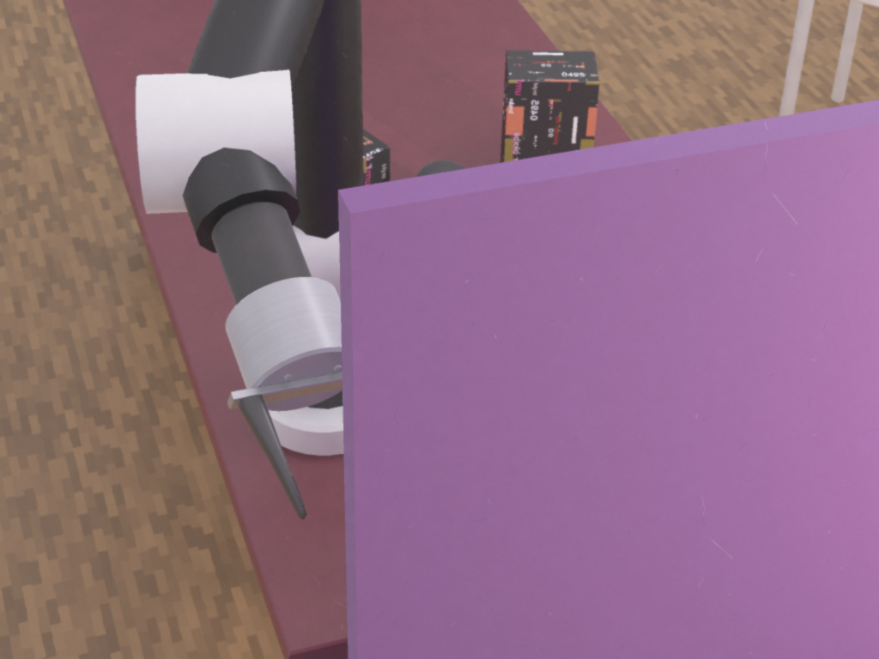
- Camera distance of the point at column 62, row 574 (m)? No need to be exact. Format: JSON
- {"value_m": 2.4}
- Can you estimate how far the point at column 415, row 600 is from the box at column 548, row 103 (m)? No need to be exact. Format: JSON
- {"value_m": 0.9}
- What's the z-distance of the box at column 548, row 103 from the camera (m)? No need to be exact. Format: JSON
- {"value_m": 1.7}
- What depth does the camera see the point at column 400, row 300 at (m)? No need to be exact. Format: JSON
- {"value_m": 0.8}
